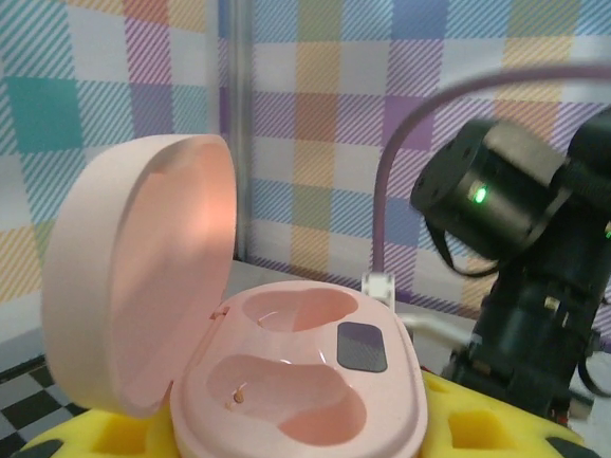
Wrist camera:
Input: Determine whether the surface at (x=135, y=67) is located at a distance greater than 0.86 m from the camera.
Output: Nope
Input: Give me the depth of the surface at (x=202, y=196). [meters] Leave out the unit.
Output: 0.085
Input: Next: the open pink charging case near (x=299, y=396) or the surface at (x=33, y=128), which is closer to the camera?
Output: open pink charging case near (x=299, y=396)
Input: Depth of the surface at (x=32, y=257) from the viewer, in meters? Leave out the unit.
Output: 0.523
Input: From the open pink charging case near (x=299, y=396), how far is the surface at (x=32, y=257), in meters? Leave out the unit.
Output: 0.578
